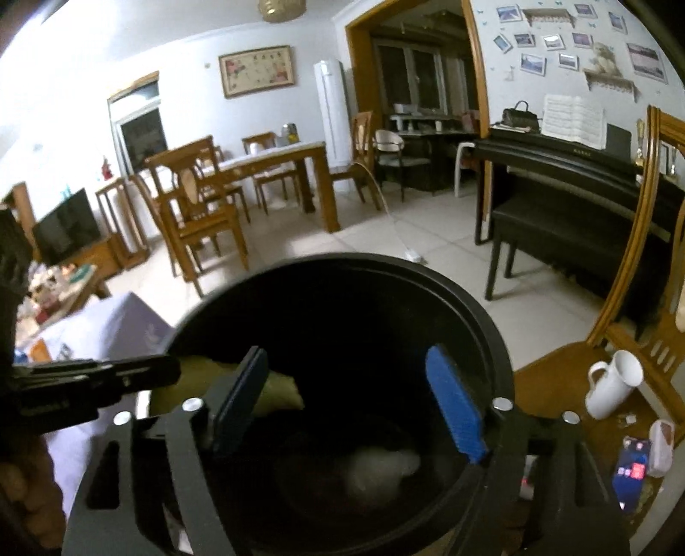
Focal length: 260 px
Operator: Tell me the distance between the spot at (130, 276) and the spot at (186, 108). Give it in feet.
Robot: 7.0 feet.
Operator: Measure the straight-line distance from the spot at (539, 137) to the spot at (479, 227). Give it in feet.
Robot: 2.5 feet.
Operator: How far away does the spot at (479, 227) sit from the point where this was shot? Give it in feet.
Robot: 5.3 feet.
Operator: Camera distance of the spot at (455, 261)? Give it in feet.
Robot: 5.1 feet.
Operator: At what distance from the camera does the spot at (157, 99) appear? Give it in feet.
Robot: 6.7 feet.
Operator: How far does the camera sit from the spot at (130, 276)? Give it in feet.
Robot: 7.3 feet.
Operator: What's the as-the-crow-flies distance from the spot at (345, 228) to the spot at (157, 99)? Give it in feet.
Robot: 9.8 feet.
